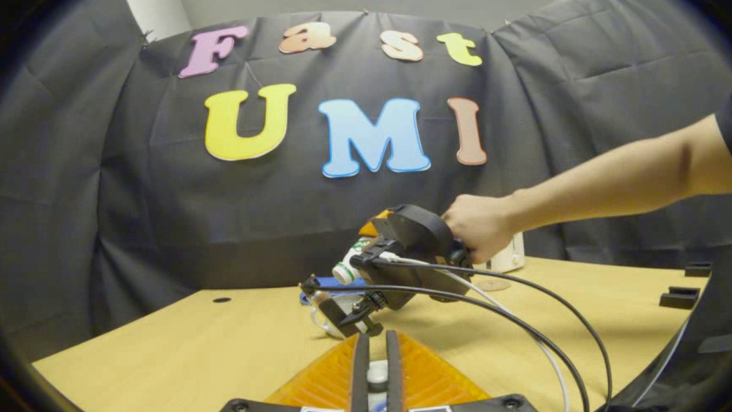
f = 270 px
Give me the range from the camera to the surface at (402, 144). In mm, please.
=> 971
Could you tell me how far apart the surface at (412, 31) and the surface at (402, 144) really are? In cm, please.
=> 79.8
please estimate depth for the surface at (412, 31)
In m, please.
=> 1.105
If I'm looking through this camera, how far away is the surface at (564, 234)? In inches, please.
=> 32.7
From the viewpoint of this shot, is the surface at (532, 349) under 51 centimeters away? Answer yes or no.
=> yes
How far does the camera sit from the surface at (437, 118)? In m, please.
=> 1.020
